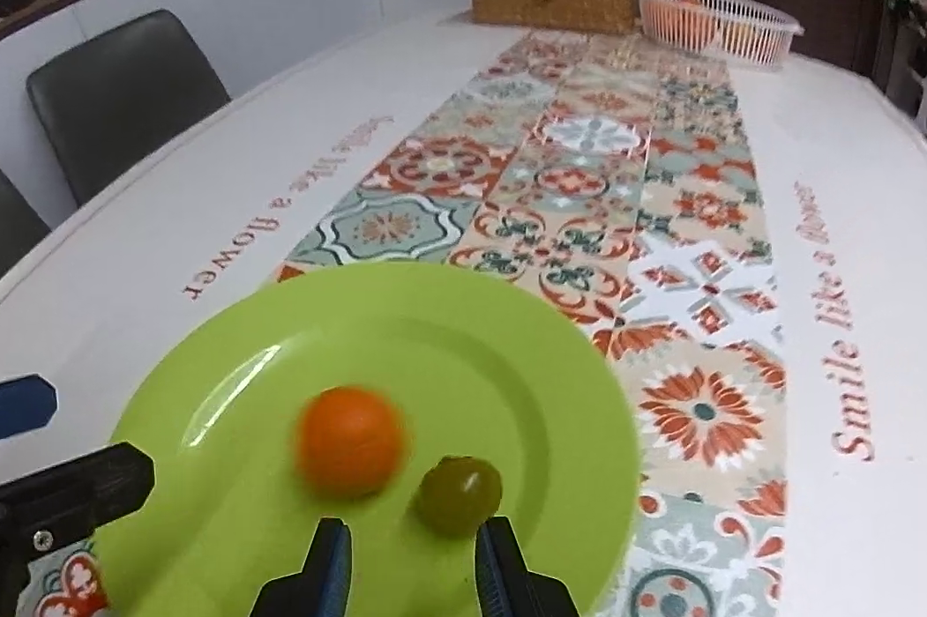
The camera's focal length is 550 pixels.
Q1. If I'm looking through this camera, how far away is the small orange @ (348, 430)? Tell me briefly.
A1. Around 18.8 cm.

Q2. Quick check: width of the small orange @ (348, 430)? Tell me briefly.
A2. Something like 3.9 cm.

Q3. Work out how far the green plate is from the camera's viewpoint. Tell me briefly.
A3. It's 23.5 cm away.

